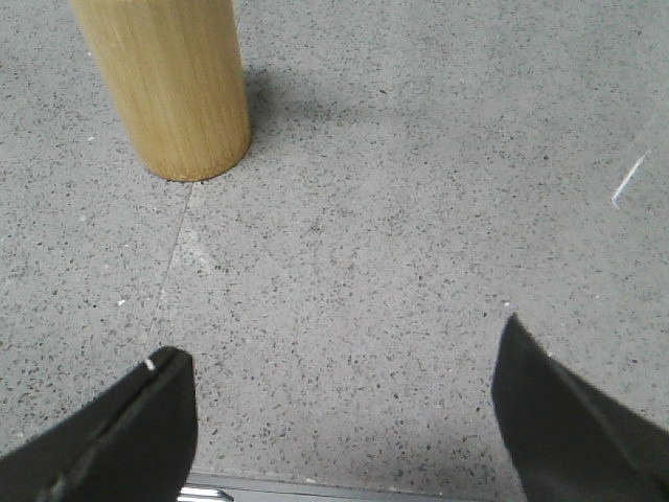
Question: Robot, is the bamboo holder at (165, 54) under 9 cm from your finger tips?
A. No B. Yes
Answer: A

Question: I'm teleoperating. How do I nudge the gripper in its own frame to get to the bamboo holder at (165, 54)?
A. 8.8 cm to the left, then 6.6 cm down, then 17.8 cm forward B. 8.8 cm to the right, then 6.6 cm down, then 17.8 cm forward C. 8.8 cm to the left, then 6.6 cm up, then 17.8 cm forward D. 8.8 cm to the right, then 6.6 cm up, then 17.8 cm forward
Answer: C

